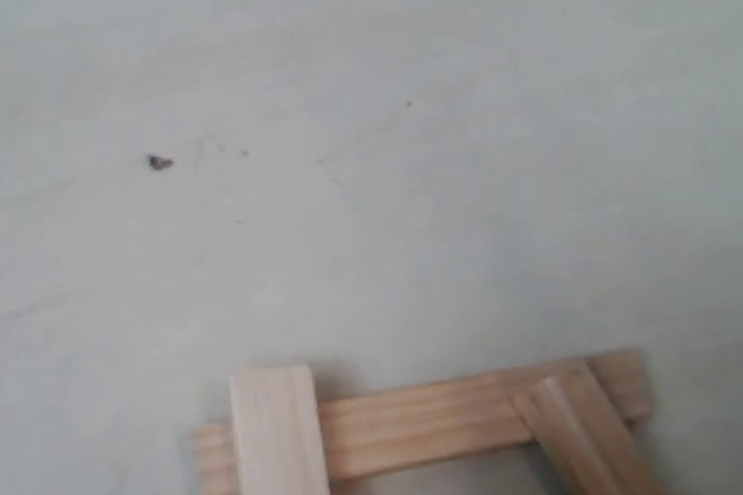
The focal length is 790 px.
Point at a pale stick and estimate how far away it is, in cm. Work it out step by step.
Pixel: (280, 456)
Opposite edges: (239, 480), (325, 467)
Size in pixels = √((325 − 239)² + (480 − 467)²) = 87 px
Real size ≈ 1.8 cm
Depth = focal length × real size / size in pixels = 790 × 1.8 / 87 = 16.3 cm
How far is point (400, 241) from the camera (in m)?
0.203
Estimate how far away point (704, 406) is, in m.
0.203
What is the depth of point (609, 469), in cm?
18.0
